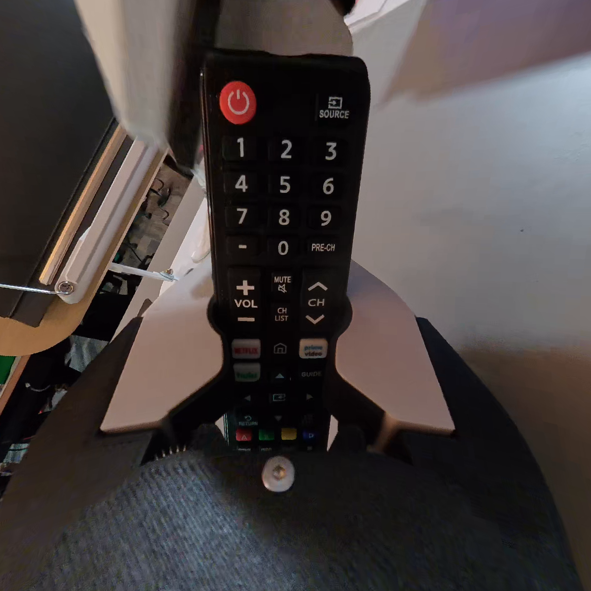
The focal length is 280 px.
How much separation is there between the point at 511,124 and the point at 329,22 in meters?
0.156

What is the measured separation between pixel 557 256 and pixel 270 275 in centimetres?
14.9

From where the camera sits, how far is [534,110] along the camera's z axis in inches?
6.72

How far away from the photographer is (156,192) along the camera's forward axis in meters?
3.251

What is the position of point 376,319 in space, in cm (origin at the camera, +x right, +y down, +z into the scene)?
(2.6, 0.8, 9.3)

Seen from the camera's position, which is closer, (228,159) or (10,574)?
(10,574)

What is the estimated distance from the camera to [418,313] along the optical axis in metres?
0.176

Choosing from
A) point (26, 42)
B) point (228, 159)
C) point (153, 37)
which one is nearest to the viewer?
point (153, 37)

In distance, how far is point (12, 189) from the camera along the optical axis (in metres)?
0.201

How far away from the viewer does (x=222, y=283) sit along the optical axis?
0.087 m

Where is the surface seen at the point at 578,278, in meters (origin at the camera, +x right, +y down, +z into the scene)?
(0.132, -0.008, 0.135)

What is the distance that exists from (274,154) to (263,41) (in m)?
0.034

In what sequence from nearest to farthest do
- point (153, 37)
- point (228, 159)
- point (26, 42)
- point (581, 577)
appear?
point (153, 37), point (228, 159), point (581, 577), point (26, 42)

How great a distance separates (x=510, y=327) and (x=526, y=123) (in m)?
0.127

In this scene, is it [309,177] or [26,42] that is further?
[26,42]

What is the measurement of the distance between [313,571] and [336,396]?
0.120 ft

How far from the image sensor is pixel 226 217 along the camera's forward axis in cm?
7.8

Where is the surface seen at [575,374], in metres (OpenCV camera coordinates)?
(0.120, 0.034, 0.127)

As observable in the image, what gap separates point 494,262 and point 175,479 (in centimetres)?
17.9

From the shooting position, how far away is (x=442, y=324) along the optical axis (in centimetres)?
16.6

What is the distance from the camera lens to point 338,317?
0.096 meters

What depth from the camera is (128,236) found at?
10.959ft

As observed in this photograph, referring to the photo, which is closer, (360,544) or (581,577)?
(360,544)
